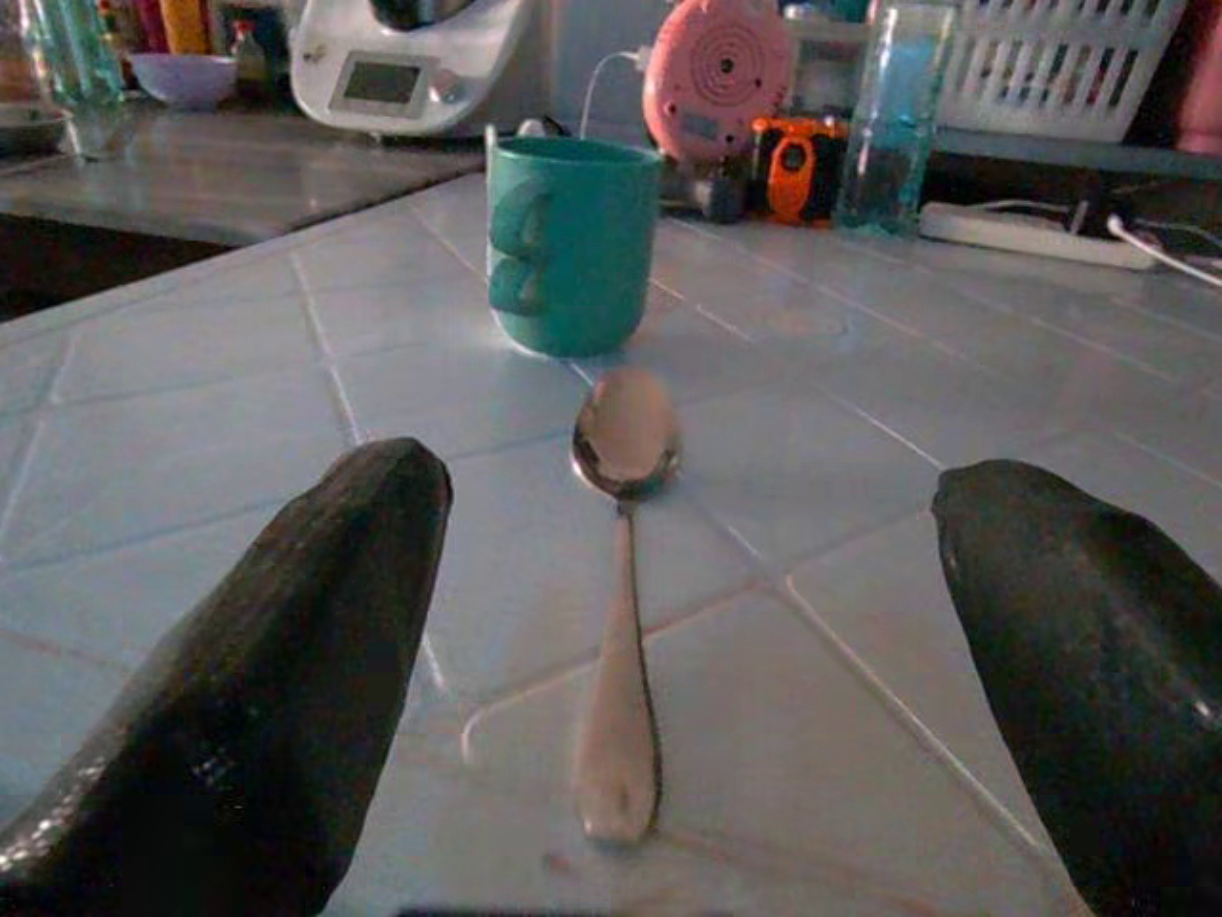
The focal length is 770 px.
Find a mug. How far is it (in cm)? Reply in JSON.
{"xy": [569, 201], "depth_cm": 31.7}
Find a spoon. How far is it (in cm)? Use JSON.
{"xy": [625, 434], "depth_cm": 27.9}
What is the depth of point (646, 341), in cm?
39.6
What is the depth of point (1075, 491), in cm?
8.4
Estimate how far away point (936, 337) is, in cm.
44.1
